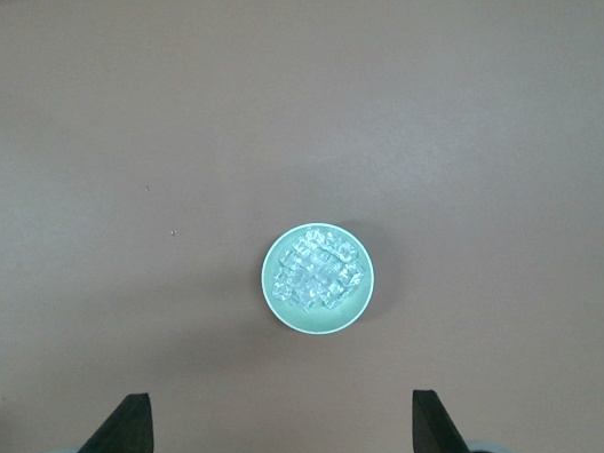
**At what distance from the camera does the cubes seen at (x=317, y=271) appear, in centimeters? Number only.**
55.3

**Give a pixel on the bowl, and its distance along the optical axis in centimeters.**
(x=281, y=308), 54.7 centimeters

